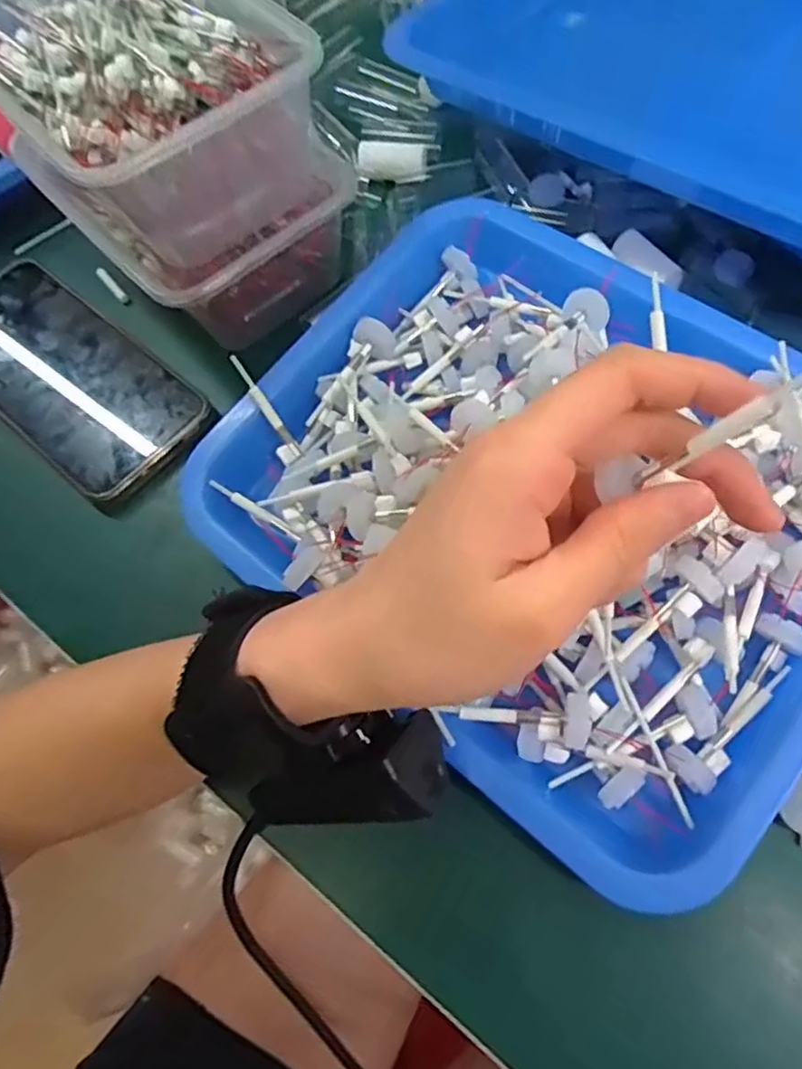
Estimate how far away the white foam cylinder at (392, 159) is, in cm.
40.4
